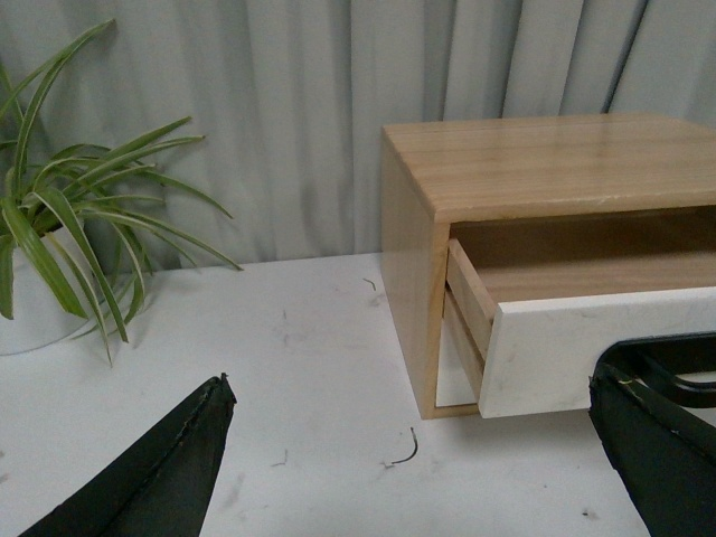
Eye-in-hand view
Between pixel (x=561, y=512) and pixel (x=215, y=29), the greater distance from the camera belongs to pixel (x=215, y=29).
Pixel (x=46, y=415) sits 42 centimeters from the camera.
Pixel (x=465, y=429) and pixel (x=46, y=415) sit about 39 centimeters from each other.
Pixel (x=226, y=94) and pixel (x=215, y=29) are 7 centimeters apart.
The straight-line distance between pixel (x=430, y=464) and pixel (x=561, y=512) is 10 centimeters.
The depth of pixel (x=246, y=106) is 54 centimeters.
